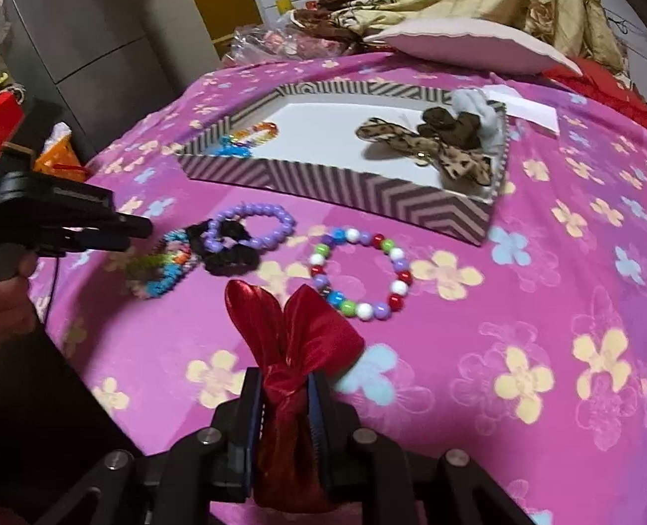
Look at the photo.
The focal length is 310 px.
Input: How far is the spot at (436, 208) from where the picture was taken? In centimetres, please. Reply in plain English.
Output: It's 19.1 cm away.
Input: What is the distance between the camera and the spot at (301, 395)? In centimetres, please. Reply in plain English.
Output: Looks like 10.7 cm.
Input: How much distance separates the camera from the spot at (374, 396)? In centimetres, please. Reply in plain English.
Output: 14.1 cm from the camera.
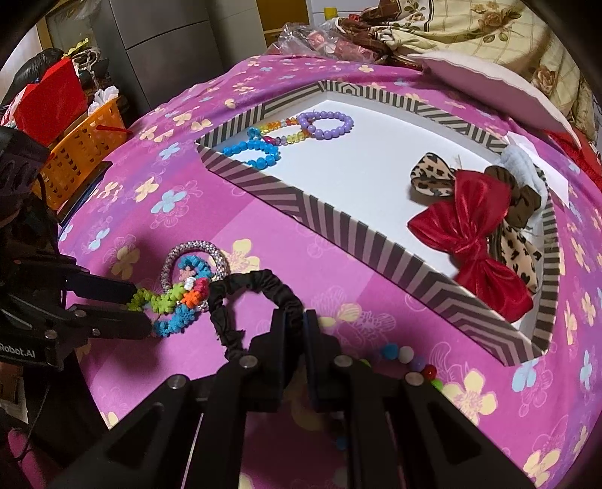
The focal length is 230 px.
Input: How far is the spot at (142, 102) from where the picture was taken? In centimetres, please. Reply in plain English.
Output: It's 84.5 cm away.
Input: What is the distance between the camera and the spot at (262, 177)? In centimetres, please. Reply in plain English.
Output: Looks like 15.4 cm.
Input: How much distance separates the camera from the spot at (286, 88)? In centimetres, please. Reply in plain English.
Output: 32.5 cm from the camera.
